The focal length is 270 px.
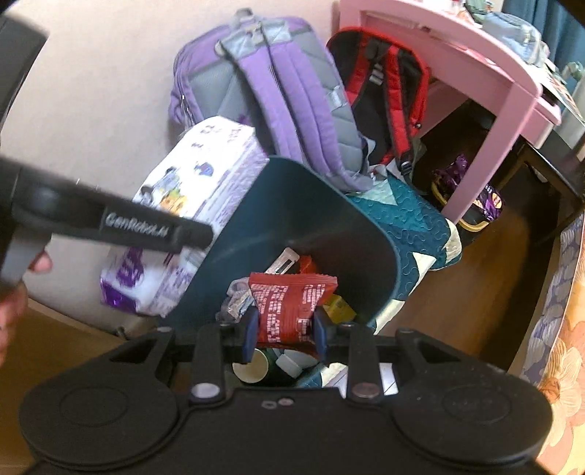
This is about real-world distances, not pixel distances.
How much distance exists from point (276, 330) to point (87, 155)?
1.559 ft

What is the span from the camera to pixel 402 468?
33 mm

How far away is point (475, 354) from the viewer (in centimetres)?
75.0

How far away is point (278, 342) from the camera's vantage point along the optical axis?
0.125 m

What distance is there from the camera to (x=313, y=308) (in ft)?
0.423

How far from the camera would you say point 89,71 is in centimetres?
26.9

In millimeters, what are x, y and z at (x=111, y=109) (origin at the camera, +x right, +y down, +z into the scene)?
(-299, -237, 349)

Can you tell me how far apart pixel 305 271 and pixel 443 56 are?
0.531m

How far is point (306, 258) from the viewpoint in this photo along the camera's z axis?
1.438 feet

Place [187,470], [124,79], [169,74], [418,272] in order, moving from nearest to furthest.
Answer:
[187,470]
[124,79]
[169,74]
[418,272]

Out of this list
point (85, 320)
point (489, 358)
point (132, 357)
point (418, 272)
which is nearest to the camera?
point (132, 357)

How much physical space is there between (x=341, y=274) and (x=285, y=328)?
253mm

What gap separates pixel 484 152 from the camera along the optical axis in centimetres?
45.1

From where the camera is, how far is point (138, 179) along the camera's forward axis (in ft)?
1.621

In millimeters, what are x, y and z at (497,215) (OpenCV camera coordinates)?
(663, -106, 665)

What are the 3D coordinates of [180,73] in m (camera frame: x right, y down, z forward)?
(-0.163, -0.268, 0.332)

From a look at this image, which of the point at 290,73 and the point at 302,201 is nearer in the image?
the point at 302,201

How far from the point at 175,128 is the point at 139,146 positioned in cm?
8.1

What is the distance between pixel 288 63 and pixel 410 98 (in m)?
0.284

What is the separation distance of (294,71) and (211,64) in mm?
144

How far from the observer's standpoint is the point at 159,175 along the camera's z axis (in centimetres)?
17.2

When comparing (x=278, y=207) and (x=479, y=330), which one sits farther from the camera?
(x=479, y=330)

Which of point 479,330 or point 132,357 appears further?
point 479,330
